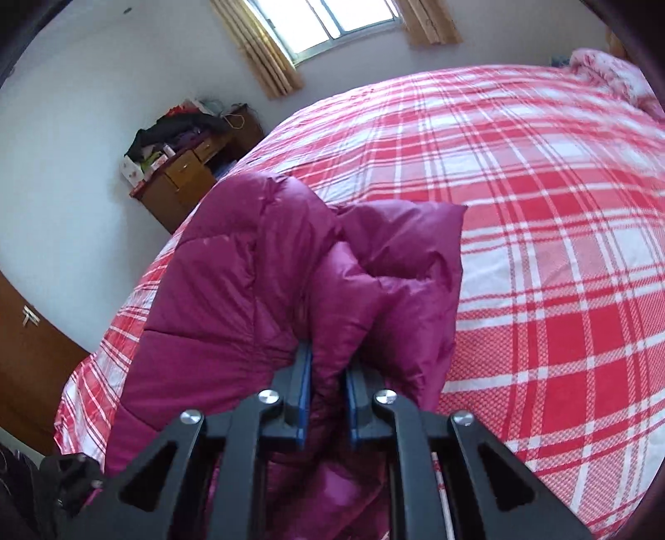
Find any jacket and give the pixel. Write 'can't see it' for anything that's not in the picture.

(258, 270)

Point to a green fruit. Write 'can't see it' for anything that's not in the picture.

can't see it

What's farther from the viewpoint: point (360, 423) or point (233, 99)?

Point (233, 99).

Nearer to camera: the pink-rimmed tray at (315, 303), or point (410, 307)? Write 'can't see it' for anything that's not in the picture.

can't see it

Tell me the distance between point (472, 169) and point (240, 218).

Approximately 10.2 inches.

